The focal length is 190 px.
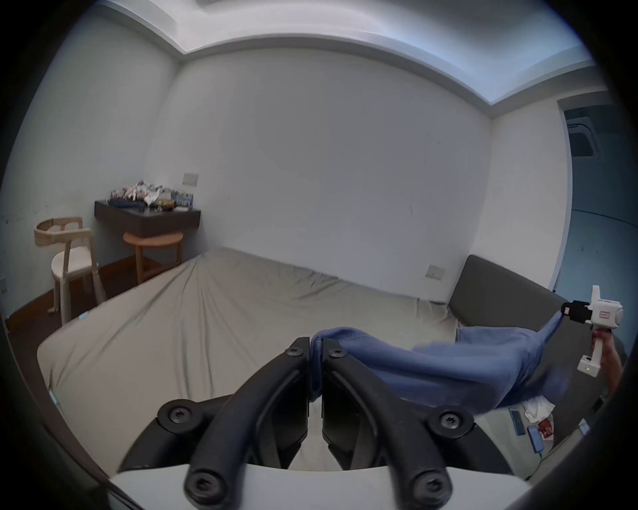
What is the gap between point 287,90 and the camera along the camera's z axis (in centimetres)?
107.2

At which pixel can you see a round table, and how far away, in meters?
(153, 241), 0.852 meters

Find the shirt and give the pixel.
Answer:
[431, 369]

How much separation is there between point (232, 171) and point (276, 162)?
35.6 cm

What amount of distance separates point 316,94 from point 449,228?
146.3 cm

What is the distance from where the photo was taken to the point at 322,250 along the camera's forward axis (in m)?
1.380

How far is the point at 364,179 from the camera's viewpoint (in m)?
1.234

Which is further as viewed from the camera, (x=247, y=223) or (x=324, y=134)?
(x=247, y=223)

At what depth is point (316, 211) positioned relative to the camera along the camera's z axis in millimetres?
1309

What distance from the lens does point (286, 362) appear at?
78mm

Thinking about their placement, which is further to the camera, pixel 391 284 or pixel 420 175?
pixel 391 284

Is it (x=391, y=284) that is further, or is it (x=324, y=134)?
(x=391, y=284)

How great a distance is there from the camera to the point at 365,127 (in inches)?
44.56

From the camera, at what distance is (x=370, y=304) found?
1.126 metres

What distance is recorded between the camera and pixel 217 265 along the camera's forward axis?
3.519 feet

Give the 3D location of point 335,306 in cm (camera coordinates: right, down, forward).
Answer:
(8.9, 27.6, 100.5)

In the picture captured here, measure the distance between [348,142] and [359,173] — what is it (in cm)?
24.3

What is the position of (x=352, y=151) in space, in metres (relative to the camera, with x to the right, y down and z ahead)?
(0.231, -0.732, 1.188)

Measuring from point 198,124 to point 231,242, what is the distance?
1118 millimetres

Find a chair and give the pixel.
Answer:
(68,256)
